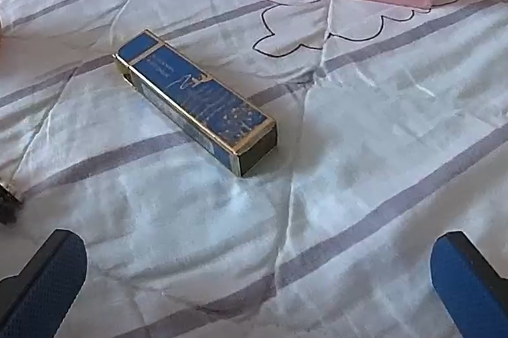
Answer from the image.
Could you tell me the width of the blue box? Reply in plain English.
Best guess: 0.02 metres.
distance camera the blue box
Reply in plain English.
Looks like 0.14 metres.
